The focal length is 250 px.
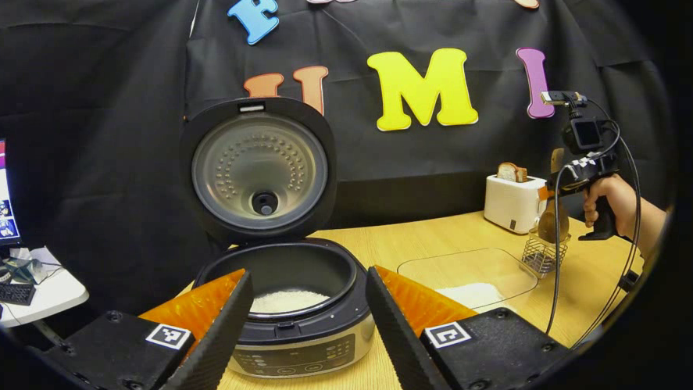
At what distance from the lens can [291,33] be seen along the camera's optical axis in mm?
695

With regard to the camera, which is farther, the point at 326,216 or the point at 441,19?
the point at 441,19

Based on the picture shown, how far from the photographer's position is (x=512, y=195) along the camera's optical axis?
1.932 ft

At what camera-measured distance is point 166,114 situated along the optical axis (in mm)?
687

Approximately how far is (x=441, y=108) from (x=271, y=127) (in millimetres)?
608

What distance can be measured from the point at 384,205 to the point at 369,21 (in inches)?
28.21

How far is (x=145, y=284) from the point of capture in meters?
0.62

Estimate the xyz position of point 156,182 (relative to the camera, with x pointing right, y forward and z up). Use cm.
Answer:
(-65.6, 68.0, 3.0)

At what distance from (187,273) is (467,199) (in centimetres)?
107.7

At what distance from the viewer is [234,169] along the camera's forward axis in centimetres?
30.5

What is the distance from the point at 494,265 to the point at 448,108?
0.53 metres

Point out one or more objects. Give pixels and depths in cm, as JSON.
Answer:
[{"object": "open rice cooker", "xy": [293, 322], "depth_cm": 18.9}]

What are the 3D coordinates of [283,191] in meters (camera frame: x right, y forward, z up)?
(-0.089, 0.344, 0.004)

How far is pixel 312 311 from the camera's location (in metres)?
0.20

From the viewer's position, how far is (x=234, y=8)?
67.3 cm

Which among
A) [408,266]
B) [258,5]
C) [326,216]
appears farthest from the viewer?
[258,5]

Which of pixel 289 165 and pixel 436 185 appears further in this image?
pixel 436 185

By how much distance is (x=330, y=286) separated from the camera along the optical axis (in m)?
0.34
